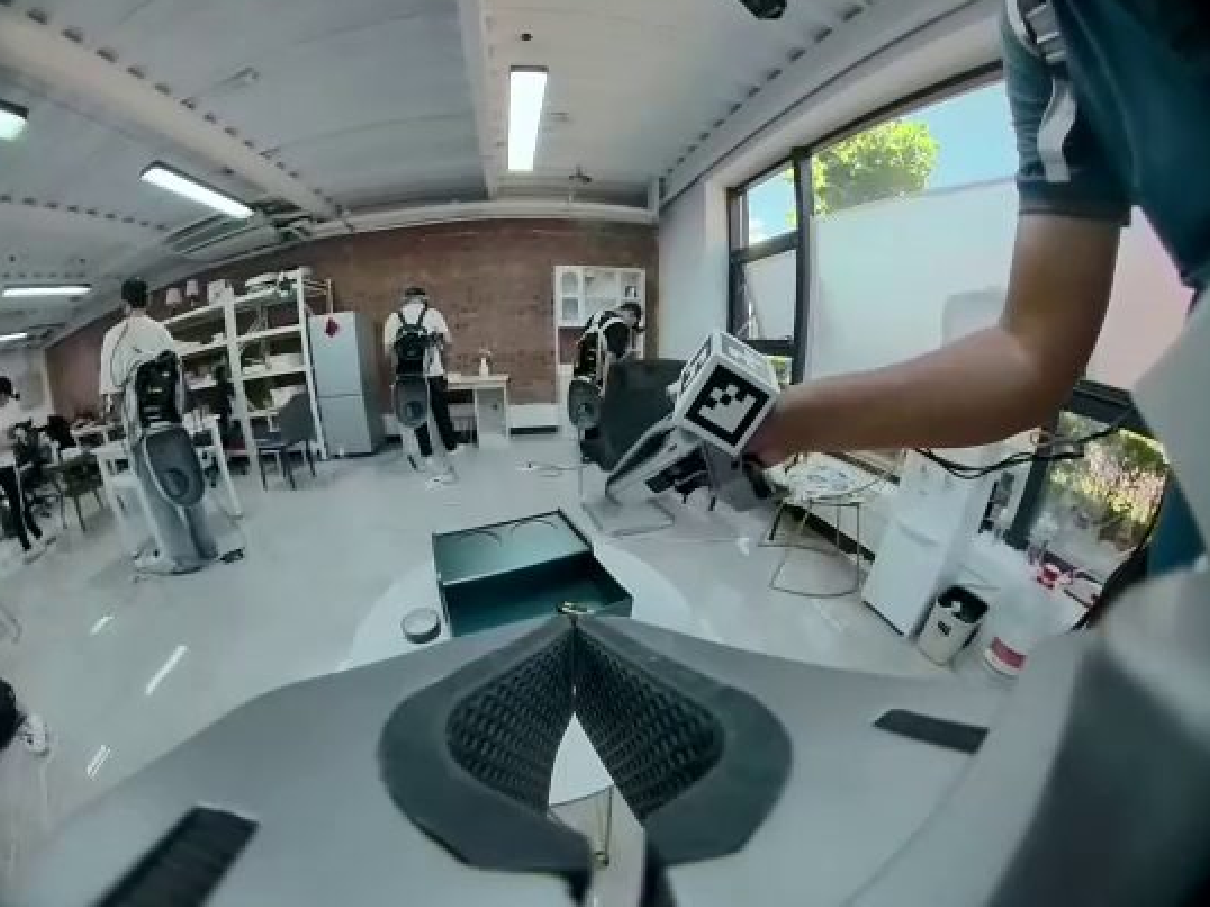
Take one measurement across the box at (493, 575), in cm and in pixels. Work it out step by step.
True size ≈ 25.6 cm
Opposite edges: (437, 583), (598, 561)
Size in the image = sqrt((598 - 437)^2 + (583 - 561)^2) = 162 px
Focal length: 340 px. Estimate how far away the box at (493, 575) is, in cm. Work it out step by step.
Depth = focal length * true size / size in the image = 340 * 25.6 / 162 = 53.7 cm
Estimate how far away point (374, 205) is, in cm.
332.6
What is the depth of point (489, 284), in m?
3.779
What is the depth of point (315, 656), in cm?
108.4
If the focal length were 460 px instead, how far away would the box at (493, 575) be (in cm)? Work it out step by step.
Depth = focal length * true size / size in the image = 460 * 25.6 / 162 = 72.7 cm
